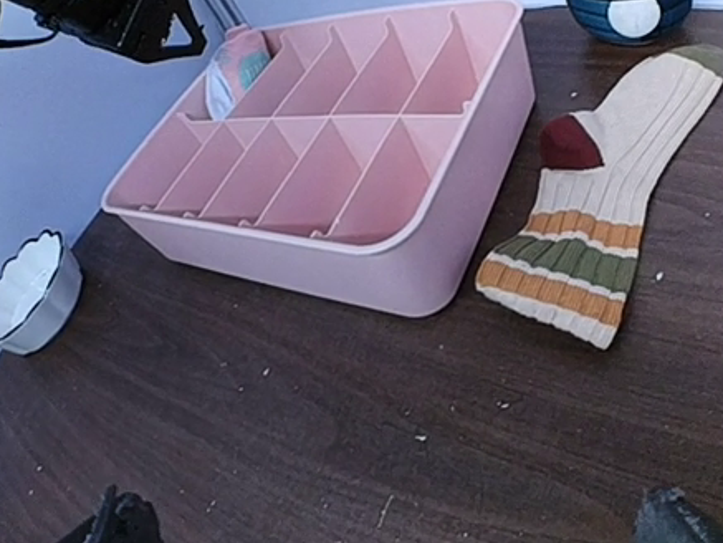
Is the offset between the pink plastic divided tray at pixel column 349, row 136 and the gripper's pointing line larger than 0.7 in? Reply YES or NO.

YES

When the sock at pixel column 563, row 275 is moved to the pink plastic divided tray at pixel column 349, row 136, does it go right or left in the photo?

left

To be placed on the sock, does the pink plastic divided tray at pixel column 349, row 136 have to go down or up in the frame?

down

